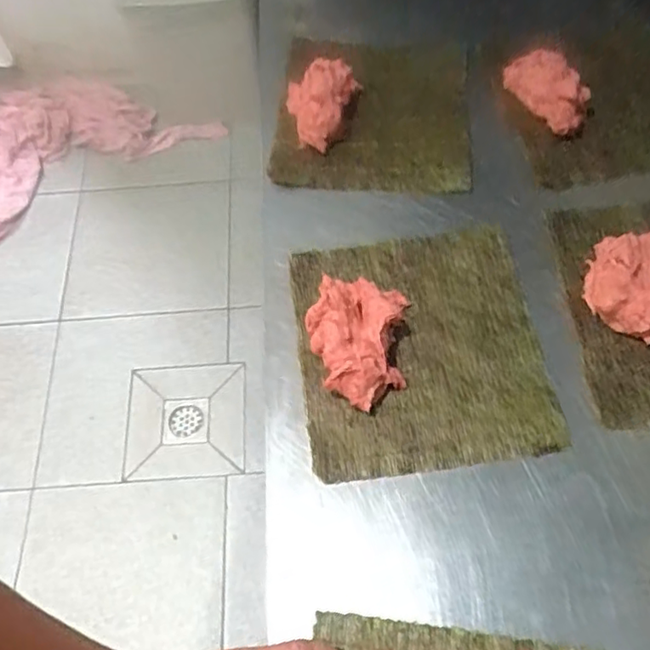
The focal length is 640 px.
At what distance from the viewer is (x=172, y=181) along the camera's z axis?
1682 mm

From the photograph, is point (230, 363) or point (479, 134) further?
point (230, 363)

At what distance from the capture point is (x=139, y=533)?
1.262 metres

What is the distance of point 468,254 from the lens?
53.9 cm

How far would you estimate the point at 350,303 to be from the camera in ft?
1.595

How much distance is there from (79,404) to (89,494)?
20.9 cm

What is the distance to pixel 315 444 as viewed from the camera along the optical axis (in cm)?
46.8

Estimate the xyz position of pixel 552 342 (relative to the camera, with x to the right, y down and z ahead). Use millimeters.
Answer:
(176, 13, 493)

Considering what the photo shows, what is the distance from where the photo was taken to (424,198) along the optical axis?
57.8cm

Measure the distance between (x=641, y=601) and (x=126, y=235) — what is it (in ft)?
4.865

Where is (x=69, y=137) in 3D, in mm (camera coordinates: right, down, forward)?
(-693, -509, 1729)

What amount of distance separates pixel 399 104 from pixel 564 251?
0.727ft

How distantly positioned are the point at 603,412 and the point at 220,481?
38.15 inches

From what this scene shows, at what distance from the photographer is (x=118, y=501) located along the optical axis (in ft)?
4.262

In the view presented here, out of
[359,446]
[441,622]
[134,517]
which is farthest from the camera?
[134,517]

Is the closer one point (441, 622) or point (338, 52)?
point (441, 622)

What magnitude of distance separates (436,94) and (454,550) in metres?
0.433

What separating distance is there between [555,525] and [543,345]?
0.442 feet

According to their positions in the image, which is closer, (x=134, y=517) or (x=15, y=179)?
(x=134, y=517)

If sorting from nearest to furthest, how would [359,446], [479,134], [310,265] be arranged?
[359,446]
[310,265]
[479,134]

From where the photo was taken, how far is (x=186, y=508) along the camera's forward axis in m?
1.281

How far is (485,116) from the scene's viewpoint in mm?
619

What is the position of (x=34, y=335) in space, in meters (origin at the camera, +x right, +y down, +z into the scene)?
(-0.677, 0.025, 1.485)
